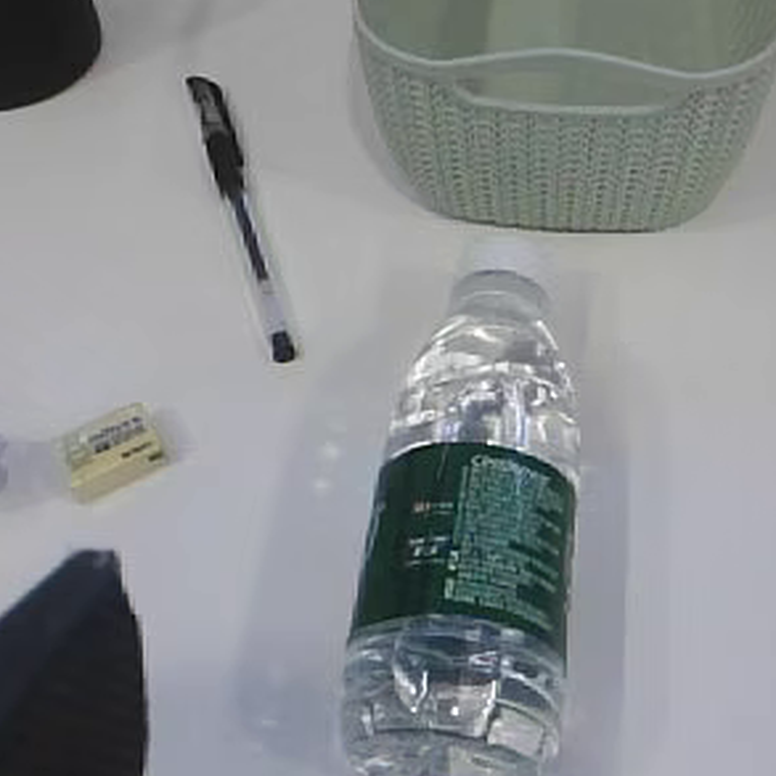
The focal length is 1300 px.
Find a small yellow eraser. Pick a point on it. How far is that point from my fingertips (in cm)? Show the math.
Where the fingertips would meet: at (466, 585), depth ≈ 12.1 cm
Small yellow eraser: at (112, 451), depth ≈ 42.5 cm
Ahead = object depth - fingertip depth = 42.5 - 12.1 = 30.4 cm
Right of the fingertips ≈ -11.9 cm
Down from the fingertips ≈ 2.0 cm
Total distance = √(ahead² + right² + down²) = √(30.4² + (-11.9)² + 2.0²) = 32.7 cm
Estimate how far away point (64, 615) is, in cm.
10.1
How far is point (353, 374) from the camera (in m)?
0.457
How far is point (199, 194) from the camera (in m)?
0.512
